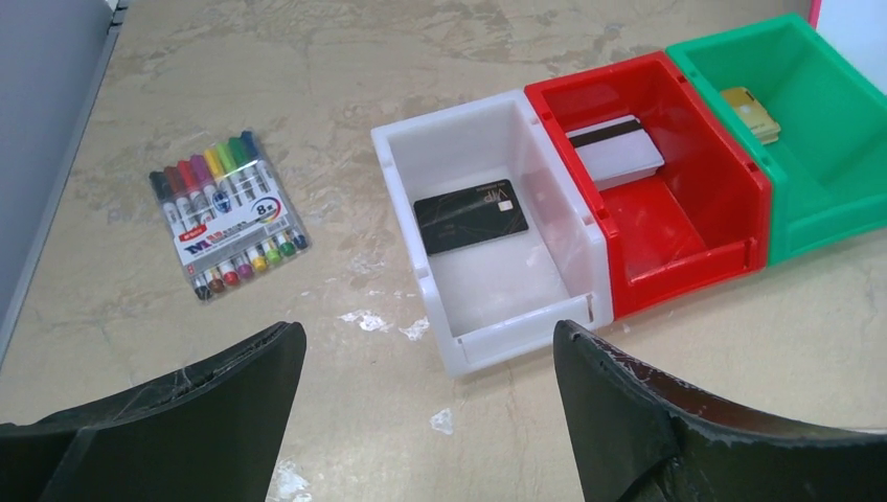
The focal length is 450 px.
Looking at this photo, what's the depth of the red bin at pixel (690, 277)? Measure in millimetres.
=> 309 millimetres.
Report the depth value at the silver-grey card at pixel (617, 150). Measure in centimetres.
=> 38.1 centimetres.
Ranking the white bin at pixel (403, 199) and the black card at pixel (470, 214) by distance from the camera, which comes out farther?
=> The black card.
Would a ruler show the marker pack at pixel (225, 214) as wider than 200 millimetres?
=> No.
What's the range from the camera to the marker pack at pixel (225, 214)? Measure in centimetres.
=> 38.1 centimetres.
